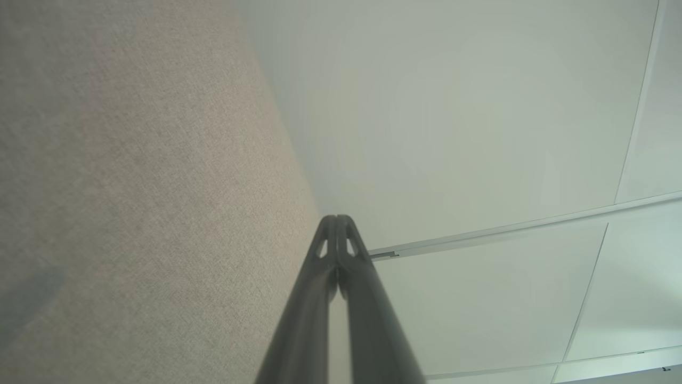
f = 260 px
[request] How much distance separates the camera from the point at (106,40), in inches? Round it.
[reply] 6
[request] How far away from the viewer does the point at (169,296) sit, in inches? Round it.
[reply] 6
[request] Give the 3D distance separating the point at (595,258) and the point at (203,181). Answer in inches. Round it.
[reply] 48
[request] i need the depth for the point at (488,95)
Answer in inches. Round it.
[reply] 27
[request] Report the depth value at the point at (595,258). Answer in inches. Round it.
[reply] 35
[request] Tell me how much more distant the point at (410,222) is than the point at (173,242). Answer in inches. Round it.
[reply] 29
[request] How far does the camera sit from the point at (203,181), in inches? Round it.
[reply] 8
